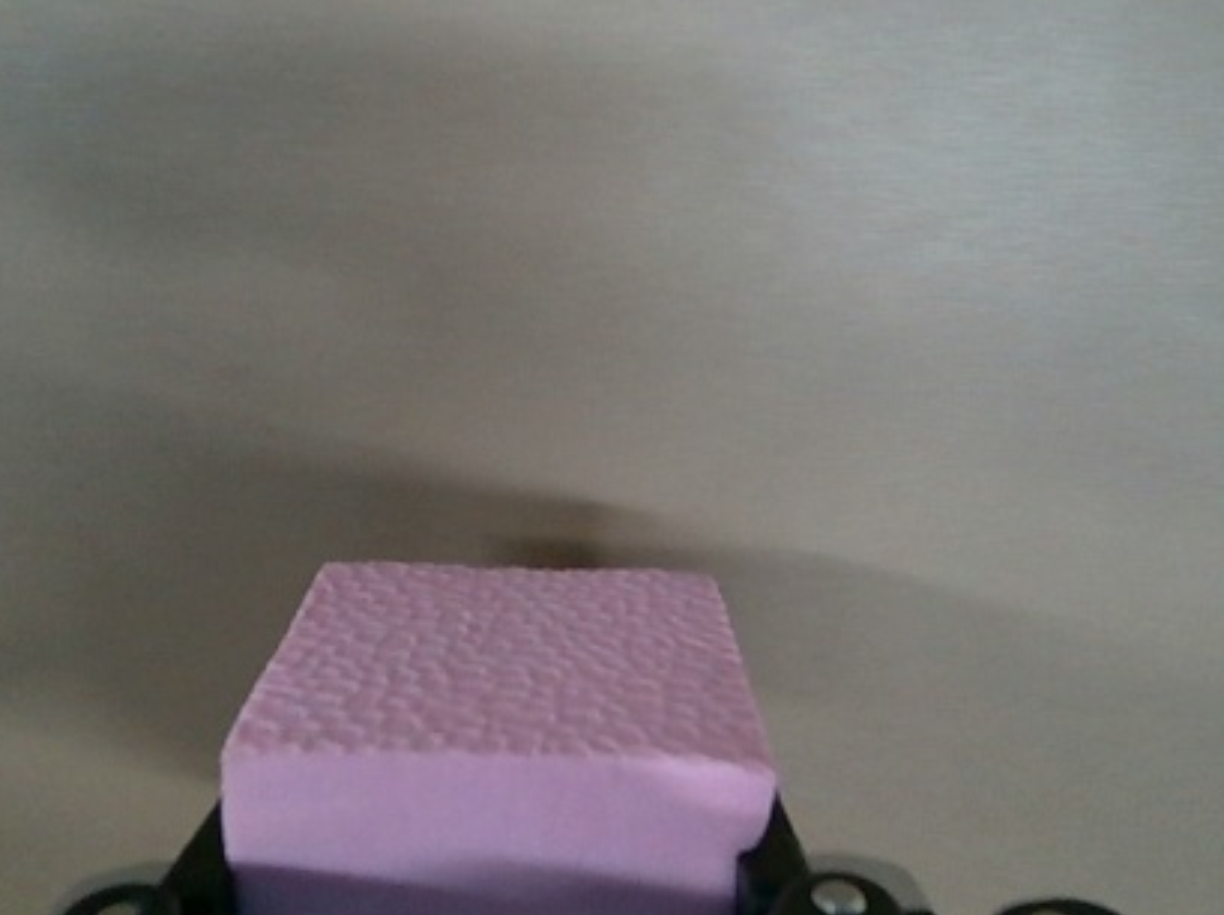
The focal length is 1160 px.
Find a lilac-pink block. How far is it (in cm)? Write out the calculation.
Location: (501, 784)
Edge pixels: (225, 820), (764, 820)
Span in the image = 764 - 225 = 539 px
Physical span ≈ 5.8 cm
Depth = focal length · physical span / span in the image = 1160 · 5.8 / 539 = 12.5 cm
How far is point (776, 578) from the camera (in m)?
0.209
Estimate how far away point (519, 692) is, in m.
0.133
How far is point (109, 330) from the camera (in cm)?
20.3
